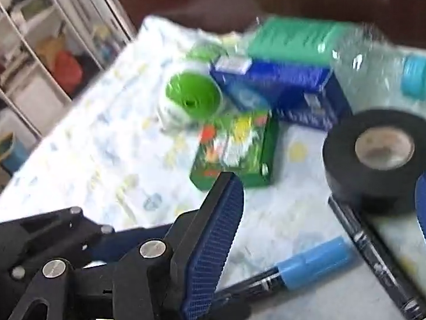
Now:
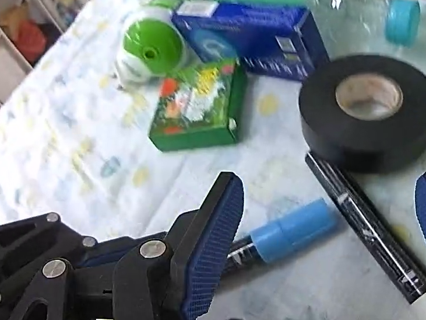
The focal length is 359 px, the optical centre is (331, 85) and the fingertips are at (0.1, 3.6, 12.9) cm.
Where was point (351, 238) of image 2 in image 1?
[364, 271]
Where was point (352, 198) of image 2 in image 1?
[367, 237]
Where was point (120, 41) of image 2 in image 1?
[162, 88]
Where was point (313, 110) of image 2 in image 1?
[334, 159]
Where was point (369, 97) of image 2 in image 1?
[386, 147]
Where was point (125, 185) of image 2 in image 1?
[166, 219]
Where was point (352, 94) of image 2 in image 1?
[370, 145]
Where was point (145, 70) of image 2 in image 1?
[185, 116]
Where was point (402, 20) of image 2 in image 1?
[416, 77]
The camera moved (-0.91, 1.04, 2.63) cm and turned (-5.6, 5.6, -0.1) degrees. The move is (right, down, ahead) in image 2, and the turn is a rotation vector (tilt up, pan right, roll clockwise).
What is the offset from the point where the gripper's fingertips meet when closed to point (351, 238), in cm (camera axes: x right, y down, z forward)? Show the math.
Match in image 1: (364, 271)
Lens distortion: too large to triangulate
Estimated depth ~ 16.3 cm
Right of the camera ~ 1.0 cm
Down from the camera ~ 7.4 cm
Offset = (right, down, depth) - fingertips = (1.0, 7.4, 16.3) - (0.1, 3.6, 12.9) = (0.9, 3.8, 3.4) cm
If I closed now, would that point be between the fingertips? no
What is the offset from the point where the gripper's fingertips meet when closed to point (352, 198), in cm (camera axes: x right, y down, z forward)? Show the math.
Match in image 1: (367, 237)
Lens distortion: large, but it has little effect on this depth
Corrected for the turn = (367, 237) rotated by (5.6, -5.6, 0.1) degrees = (331, 197)
Disparity in x = 331 - 352 = -21 px
Pixels from centre = 331 - 331 = 0 px
Depth = (focal length * move right - pixels from centre * move ahead) / disparity = (359 * (-0.91) - 0 * 2.63) / (-21) = (-326.69 - 0) / (-21) = -326.69 / (-21) = 15.6 cm
Right of the camera ~ 1.0 cm
Down from the camera ~ 5.1 cm
Offset = (right, down, depth) - fingertips = (1.0, 5.1, 15.6) - (0.1, 3.6, 12.9) = (0.9, 1.5, 2.7) cm
If I closed now, would that point be between the fingertips? no
